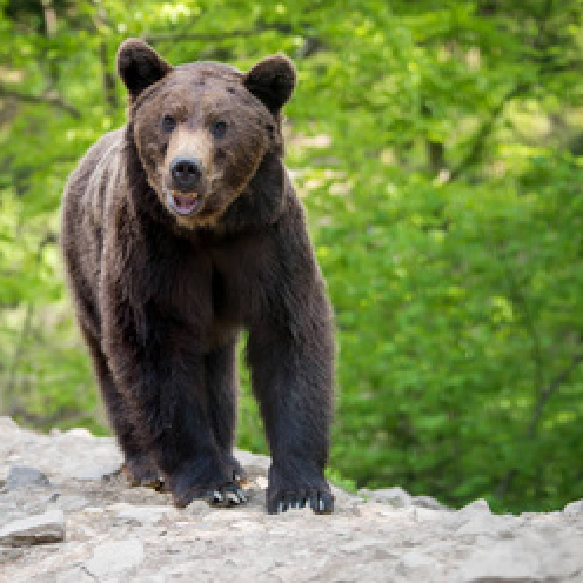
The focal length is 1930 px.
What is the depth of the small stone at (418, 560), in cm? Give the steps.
Edges: (397, 565), (432, 558)
Real size ≈ 10.9 cm
Size in pixels = √((432 − 397)² + (565 − 558)²) = 36 px
Distance from the camera = focal length × real size / size in pixels = 1930 × 10.9 / 36 = 584.4 cm
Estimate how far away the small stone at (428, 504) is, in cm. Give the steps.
Edges: (411, 499), (448, 507)
Real size ≈ 22.1 cm
Size in pixels = √((448 − 411)² + (507 − 499)²) = 38 px
Distance from the camera = focal length × real size / size in pixels = 1930 × 22.1 / 38 = 1122.4 cm
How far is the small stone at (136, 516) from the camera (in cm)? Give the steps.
Edges: (106, 508), (170, 513)
Real size ≈ 27.5 cm
Size in pixels = √((170 − 106)² + (513 − 508)²) = 64 px
Distance from the camera = focal length × real size / size in pixels = 1930 × 27.5 / 64 = 829.3 cm
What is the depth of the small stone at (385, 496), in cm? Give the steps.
Edges: (360, 496), (412, 496)
Real size ≈ 29.5 cm
Size in pixels = 412 − 360 = 52 px
Distance from the camera = focal length × real size / size in pixels = 1930 × 29.5 / 52 = 1094.9 cm
